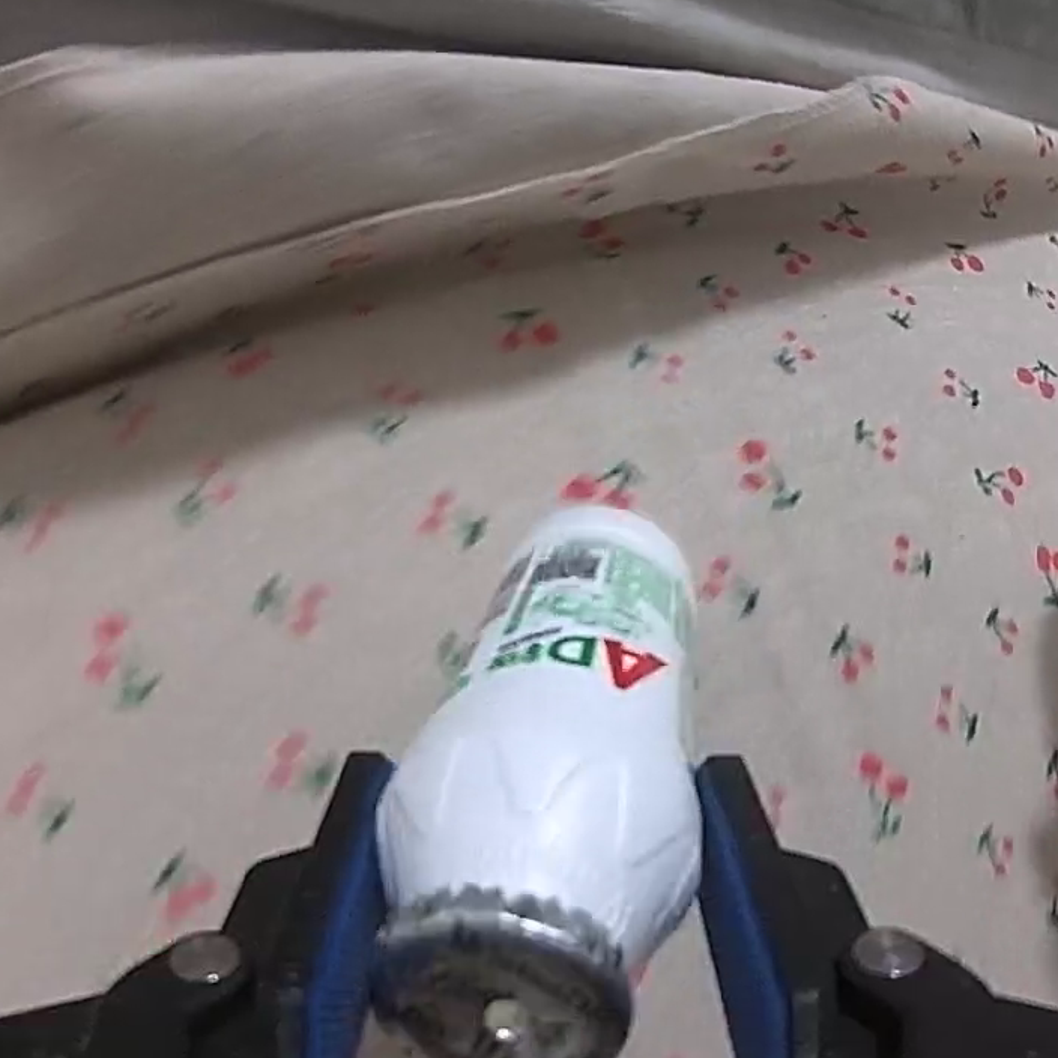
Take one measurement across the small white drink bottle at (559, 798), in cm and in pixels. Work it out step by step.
Physical size ≈ 3.7 cm
Opposite edges: (419, 730), (700, 867)
Apparent size = √((700 - 419)² + (867 - 730)²) = 313 px
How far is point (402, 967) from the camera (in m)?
0.089
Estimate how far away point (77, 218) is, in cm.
14.1
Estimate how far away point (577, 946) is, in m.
0.087
